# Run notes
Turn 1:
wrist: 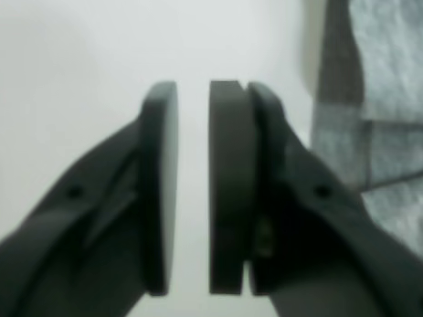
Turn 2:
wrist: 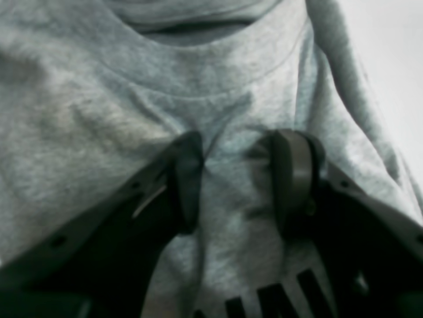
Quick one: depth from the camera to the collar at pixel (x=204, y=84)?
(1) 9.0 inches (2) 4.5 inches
2
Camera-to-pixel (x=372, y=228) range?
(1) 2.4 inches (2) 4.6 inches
1
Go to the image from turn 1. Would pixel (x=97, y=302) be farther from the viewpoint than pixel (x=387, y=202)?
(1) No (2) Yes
1
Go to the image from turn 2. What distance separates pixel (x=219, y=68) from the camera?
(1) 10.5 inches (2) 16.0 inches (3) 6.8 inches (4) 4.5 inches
4
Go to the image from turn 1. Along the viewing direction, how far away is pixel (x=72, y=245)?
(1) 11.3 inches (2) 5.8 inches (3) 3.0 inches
3
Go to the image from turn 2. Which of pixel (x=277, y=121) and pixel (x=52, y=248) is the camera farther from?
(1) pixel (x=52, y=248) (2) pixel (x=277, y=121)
2
